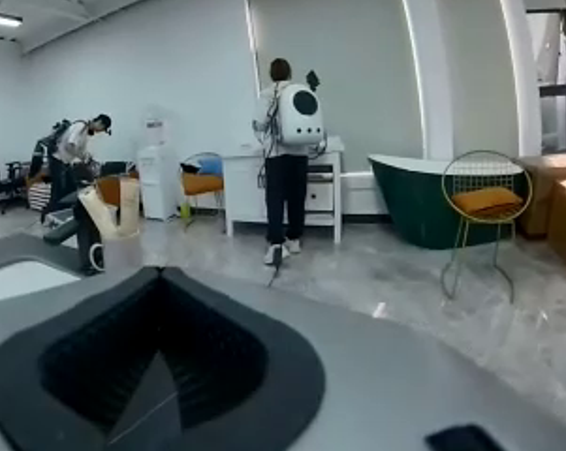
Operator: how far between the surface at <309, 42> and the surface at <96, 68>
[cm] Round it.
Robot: It's about 279 cm.
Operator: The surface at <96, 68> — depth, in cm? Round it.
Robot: About 279 cm.
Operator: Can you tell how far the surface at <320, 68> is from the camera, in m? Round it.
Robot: About 2.62 m.
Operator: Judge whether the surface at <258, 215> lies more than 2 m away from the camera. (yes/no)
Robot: Yes.
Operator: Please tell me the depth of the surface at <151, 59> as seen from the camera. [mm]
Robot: 2679 mm, roughly.
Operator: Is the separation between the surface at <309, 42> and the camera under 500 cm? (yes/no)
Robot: Yes.
